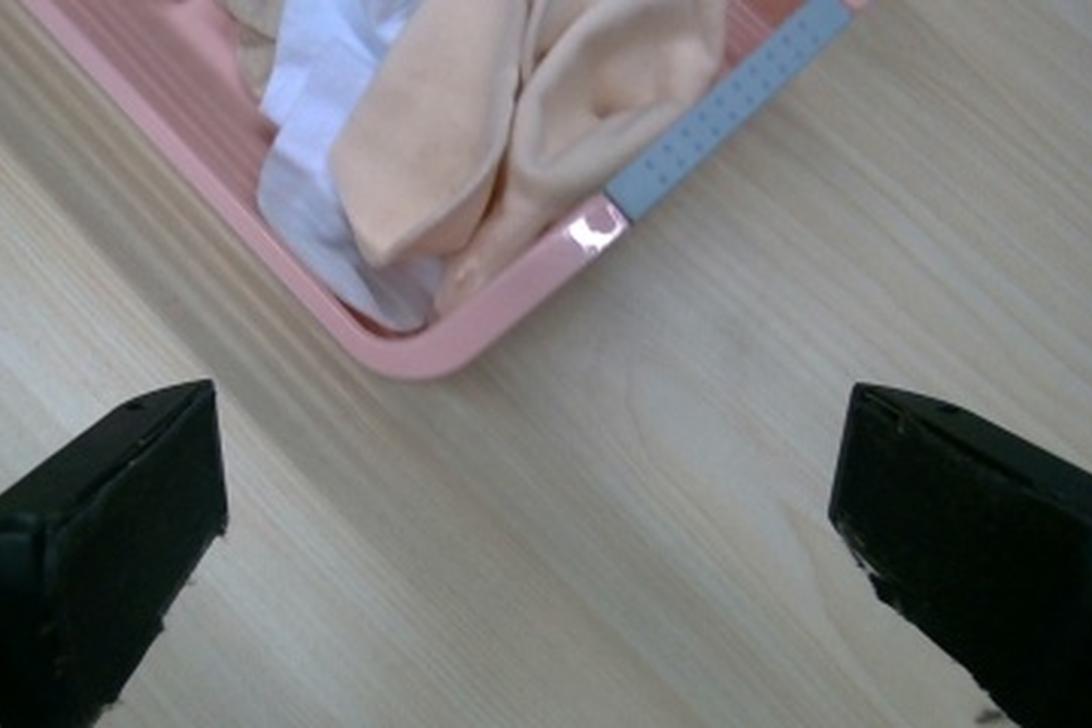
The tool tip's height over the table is 4.3 in.
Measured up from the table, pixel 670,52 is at 1.0 in.
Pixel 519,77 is 1.6 in above the table.
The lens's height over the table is 8.7 in.
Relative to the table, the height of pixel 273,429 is 0.0 in.
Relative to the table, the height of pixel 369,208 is 0.9 in.
